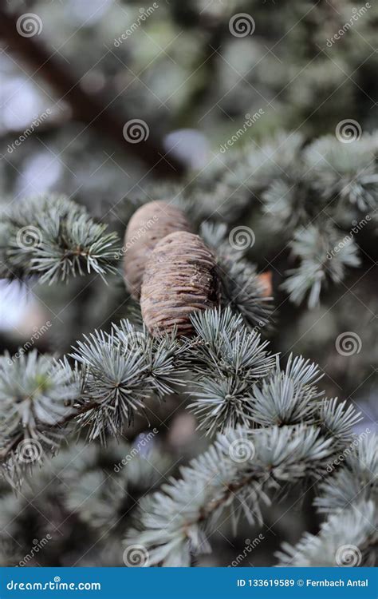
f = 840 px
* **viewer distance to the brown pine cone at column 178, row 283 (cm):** 53.6
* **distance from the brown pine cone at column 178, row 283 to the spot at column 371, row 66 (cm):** 38.2
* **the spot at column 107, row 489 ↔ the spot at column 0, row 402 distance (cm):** 23.8
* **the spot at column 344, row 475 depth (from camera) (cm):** 45.7
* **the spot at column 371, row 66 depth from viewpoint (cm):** 79.8
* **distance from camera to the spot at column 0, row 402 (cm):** 44.3
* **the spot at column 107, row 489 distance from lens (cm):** 65.9
